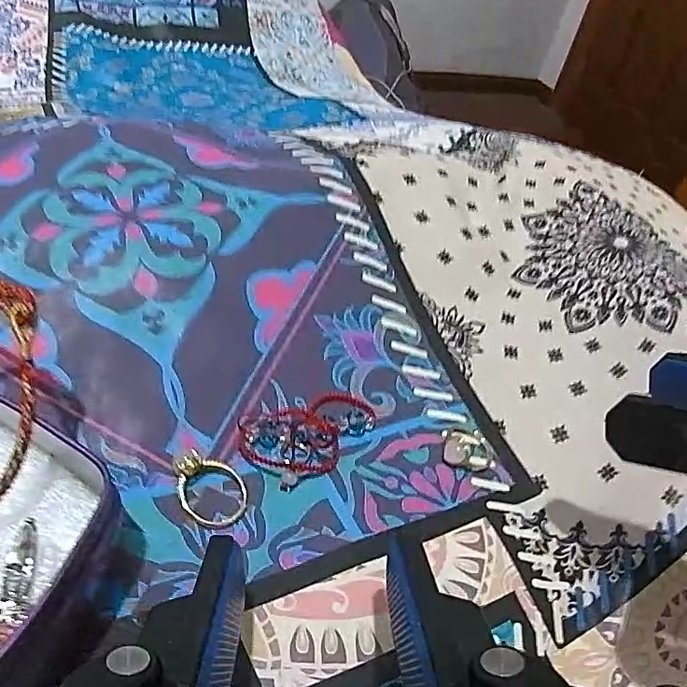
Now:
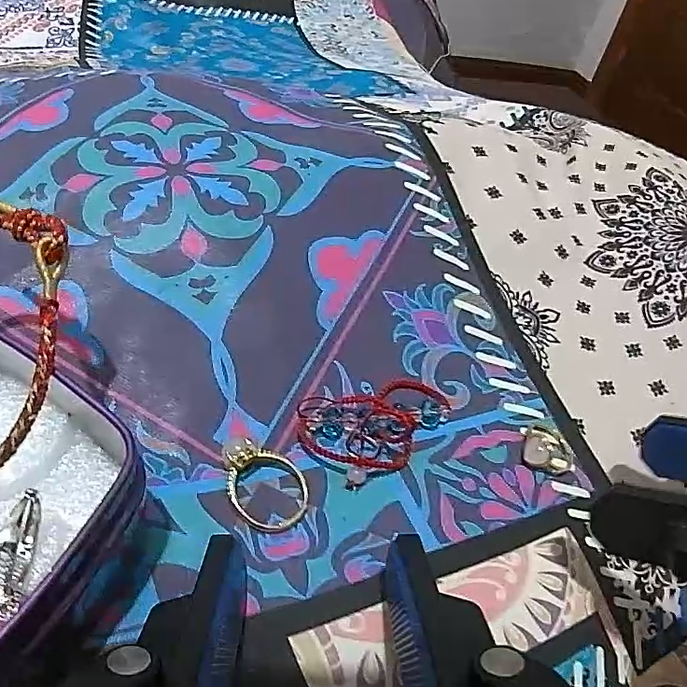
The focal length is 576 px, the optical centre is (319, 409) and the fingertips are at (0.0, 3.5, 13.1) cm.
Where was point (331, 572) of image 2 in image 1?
[268, 561]
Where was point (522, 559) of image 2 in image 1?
[440, 546]
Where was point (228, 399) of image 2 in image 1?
[177, 417]
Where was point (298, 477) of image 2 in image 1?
[238, 481]
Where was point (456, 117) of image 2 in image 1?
[394, 145]
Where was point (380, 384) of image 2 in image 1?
[312, 398]
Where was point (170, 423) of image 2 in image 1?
[129, 439]
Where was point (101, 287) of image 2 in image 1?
[67, 325]
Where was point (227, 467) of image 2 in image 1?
[177, 474]
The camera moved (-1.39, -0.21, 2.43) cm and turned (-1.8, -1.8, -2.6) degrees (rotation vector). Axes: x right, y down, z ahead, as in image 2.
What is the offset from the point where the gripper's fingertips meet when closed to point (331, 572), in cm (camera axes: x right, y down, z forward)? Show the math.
Same point in image 1: (268, 561)
Lens distortion: small
With the camera's turn undone = (268, 561) rotated by (1.8, 1.8, 2.6) degrees = (280, 539)
Parallax in x = 280 - 331 = -51 px
Pixels from centre = 280 - 319 = -39 px
Depth = (focal length × move right - pixels from centre × move ahead) / parallax = (576 × (-1.39) - (-39) × 2.43) / (-51) = (-800.64 - (-94.77)) / (-51) = -705.87 / (-51) = 13.8 cm
Right of the camera = (x - centre x) × depth / focal length = (331 - 319) × 13.8 / 576 = 0.3 cm
Down from the camera = (y - centre y) × depth / focal length = (572 - 409) × 13.8 / 576 = 3.9 cm
Offset = (right, down, depth) - fingertips = (0.3, 3.9, 13.8) - (0.0, 3.5, 13.1) = (0.3, 0.4, 0.7) cm
Between the fingers? maybe
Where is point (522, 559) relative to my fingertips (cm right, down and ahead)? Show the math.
Same point in image 1: (440, 546)
Lens distortion: too large to triangulate
Depth ≈ 14.3 cm
Right of the camera ≈ 5.4 cm
Down from the camera ≈ 4.0 cm
Offset = (right, down, depth) - fingertips = (5.4, 4.0, 14.3) - (0.0, 3.5, 13.1) = (5.4, 0.5, 1.2) cm
Between the fingers? no
